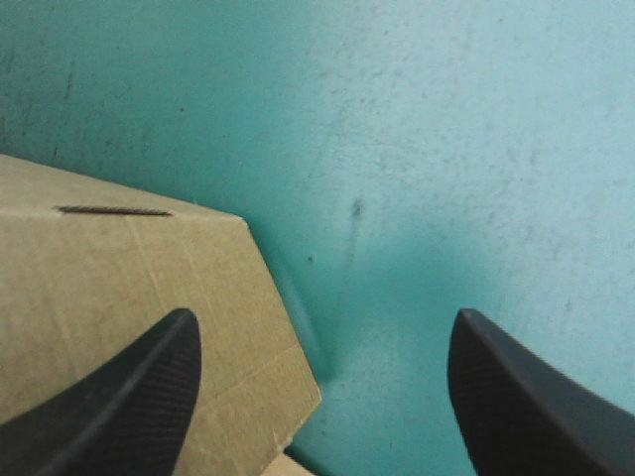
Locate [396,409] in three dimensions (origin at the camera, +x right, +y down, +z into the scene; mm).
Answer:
(41, 100, 253)

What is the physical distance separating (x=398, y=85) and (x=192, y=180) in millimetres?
128

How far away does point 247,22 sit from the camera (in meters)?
0.281

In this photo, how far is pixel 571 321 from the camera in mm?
236

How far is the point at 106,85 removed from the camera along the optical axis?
0.300m

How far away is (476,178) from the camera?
0.248 m

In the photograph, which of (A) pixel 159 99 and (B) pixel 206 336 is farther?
(A) pixel 159 99

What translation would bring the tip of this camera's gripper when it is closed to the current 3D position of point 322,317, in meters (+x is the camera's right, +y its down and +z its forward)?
(0.002, 0.023, 0.142)

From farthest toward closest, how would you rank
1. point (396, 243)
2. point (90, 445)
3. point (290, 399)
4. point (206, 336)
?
point (396, 243), point (290, 399), point (206, 336), point (90, 445)

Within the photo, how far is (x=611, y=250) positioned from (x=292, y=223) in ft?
0.517

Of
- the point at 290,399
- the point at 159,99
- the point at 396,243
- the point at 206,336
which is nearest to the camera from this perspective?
the point at 206,336

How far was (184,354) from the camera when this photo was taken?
0.354 feet

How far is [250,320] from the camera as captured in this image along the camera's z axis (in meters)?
0.221

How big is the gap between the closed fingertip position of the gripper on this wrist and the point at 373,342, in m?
0.142

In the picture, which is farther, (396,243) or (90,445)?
(396,243)

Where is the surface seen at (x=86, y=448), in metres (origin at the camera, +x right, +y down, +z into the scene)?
(-0.031, 0.032, 0.067)

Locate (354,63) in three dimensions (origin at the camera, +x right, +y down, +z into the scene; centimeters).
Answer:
(2.1, -8.2, 26.6)

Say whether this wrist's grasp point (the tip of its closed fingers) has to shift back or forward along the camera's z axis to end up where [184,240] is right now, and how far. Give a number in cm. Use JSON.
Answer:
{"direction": "forward", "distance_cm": 7.5}

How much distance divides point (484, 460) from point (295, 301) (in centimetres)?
17.4

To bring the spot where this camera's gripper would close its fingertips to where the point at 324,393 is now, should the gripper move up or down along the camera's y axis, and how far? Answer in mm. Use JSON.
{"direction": "down", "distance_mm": 63}

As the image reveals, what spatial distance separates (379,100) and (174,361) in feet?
0.637

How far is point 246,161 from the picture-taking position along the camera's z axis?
0.279 metres

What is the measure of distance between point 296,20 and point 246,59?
1.38 inches

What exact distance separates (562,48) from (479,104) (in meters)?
0.046

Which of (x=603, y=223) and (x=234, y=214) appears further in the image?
(x=234, y=214)

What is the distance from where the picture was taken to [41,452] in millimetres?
63

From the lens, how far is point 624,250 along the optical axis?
232 millimetres
